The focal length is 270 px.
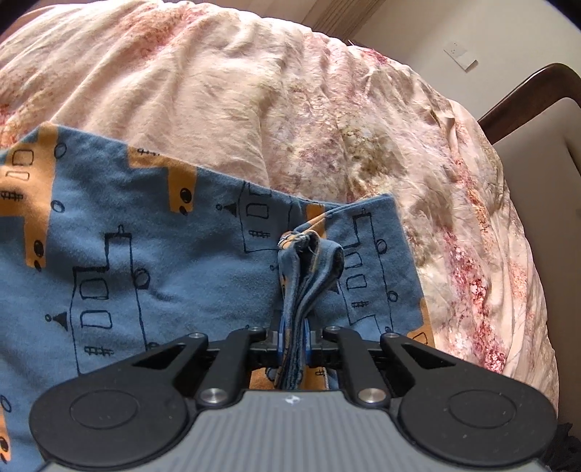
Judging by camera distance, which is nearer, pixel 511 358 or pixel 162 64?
pixel 162 64

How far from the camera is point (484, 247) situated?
0.33 m

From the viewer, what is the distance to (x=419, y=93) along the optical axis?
385 millimetres

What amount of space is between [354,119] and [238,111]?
13.2cm

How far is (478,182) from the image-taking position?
16.77 inches

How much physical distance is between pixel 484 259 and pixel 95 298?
0.44m

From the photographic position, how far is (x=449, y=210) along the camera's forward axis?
315mm

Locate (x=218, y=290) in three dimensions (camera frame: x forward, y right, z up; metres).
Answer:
(0.144, -0.041, -0.022)

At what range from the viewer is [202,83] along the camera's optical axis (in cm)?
17.9

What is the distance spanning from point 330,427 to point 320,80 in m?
0.31

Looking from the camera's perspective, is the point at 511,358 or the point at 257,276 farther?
the point at 511,358

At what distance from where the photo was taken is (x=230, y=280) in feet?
0.49

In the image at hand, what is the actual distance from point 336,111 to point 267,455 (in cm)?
28.5

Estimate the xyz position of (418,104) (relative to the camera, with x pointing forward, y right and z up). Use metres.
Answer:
(0.375, 0.213, 0.250)

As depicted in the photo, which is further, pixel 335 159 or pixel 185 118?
pixel 335 159

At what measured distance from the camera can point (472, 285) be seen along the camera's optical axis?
0.950 feet

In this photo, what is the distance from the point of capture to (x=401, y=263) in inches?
7.53

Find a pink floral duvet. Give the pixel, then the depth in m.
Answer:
(291, 109), 0.223 m
